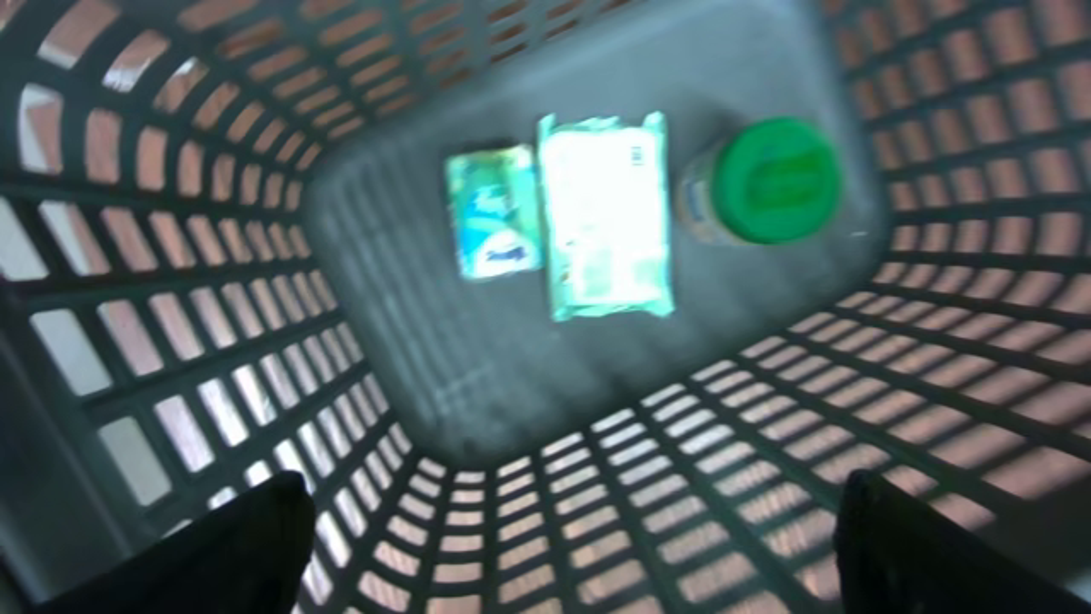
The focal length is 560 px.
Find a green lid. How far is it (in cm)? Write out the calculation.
Location: (778, 178)
Opposite edges: (713, 197), (837, 166)
Size in the image = sqrt((837 - 713)^2 + (197 - 166)^2) = 128 px
Real size ≈ 6.7 cm
Depth = focal length * real size / size in the image = 560 * 6.7 / 128 = 29.3 cm
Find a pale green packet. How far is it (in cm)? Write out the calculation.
Location: (600, 154)
Opposite edges: (545, 218), (668, 212)
Size in the image = sqrt((668 - 545)^2 + (218 - 212)^2) = 123 px
Real size ≈ 7.7 cm
Depth = focal length * real size / size in the image = 560 * 7.7 / 123 = 35.1 cm
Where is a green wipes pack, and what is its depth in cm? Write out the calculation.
Location: (490, 176)
Opposite edges: (487, 150), (505, 273)
Size in the image = sqrt((505 - 487)^2 + (273 - 150)^2) = 124 px
Real size ≈ 7.6 cm
Depth = focal length * real size / size in the image = 560 * 7.6 / 124 = 34.3 cm
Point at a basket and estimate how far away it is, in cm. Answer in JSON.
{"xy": [592, 466], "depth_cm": 31.6}
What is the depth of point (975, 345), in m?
0.261
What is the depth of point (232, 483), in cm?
19.2
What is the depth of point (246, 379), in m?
0.226
